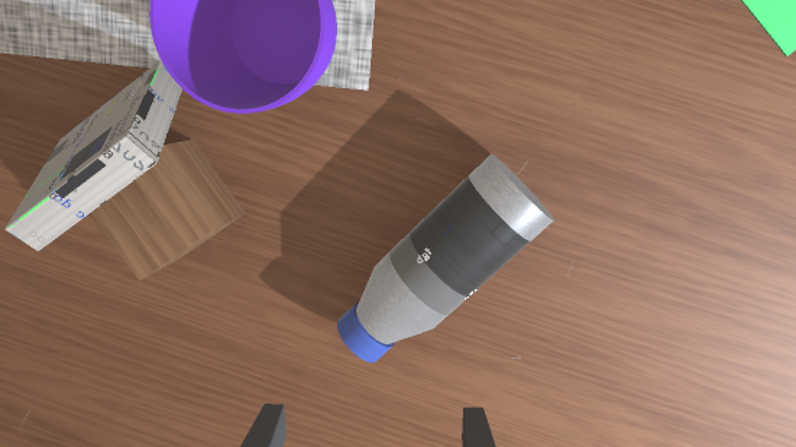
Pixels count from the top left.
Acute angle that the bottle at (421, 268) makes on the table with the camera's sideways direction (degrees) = 46°
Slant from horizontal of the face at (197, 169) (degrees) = 90°
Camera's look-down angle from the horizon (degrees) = 74°
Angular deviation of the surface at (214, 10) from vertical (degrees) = 16°
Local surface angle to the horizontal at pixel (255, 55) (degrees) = 0°
